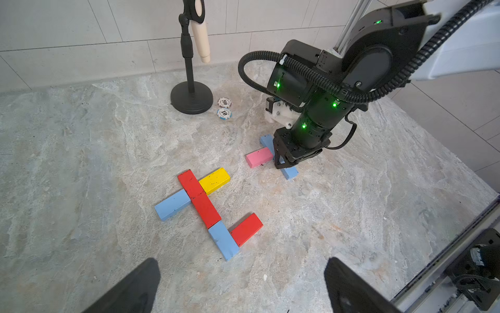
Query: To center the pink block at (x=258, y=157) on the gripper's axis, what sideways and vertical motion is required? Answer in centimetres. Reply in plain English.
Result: To line the gripper up with the pink block at (x=258, y=157) in its own frame, it should move 3.6 centimeters to the right and 8.5 centimeters down.
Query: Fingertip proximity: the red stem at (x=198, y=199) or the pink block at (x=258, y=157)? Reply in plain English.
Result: Between the pink block at (x=258, y=157) and the red stem at (x=198, y=199), the end-of-arm tool is nearest to the red stem.
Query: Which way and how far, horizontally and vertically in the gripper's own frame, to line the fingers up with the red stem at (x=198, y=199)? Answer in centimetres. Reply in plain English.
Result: To center the red stem at (x=198, y=199) on the tool axis, the gripper moves 8.6 centimeters to the left and 12.3 centimeters down.
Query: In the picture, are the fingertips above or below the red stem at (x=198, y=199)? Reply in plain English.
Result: In the picture, the fingertips are below the red stem at (x=198, y=199).
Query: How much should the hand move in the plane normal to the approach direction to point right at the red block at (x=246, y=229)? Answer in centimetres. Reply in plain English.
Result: The sideways and vertical offset from the gripper's axis to the red block at (x=246, y=229) is 0.7 centimeters to the right and 16.1 centimeters down.
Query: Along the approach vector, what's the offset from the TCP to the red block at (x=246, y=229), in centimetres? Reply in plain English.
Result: The red block at (x=246, y=229) lies ahead of the gripper tips, along the gripper axis, by 17.6 centimeters.
